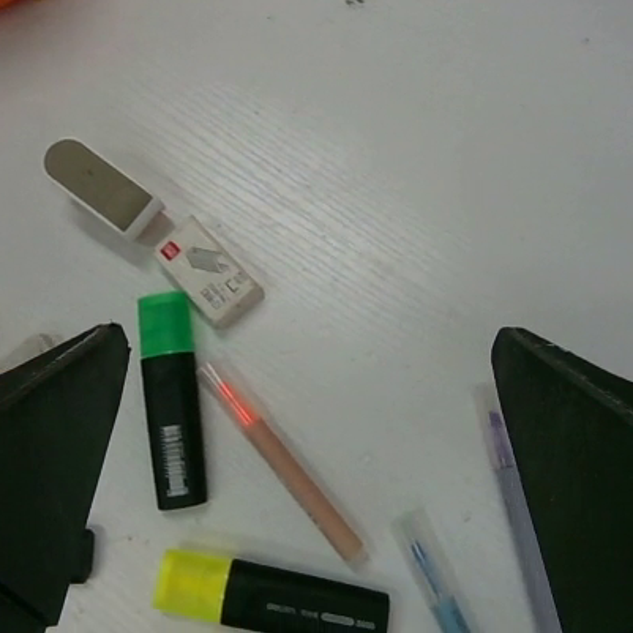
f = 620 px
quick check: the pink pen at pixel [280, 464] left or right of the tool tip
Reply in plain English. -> left
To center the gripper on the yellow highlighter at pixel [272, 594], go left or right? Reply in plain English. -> Left, no doubt.
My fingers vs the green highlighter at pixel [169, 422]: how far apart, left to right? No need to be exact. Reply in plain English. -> Probably 7 cm left.
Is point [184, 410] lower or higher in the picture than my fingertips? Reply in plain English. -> Point [184, 410] is lower in the picture.
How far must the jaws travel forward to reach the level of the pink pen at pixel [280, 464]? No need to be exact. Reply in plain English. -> Approx. 4 cm.
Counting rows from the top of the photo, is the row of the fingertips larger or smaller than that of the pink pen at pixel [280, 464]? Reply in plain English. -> The row number is smaller for the fingertips.
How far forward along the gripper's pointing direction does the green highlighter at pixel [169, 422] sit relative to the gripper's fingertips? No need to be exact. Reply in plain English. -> 5 cm or so.
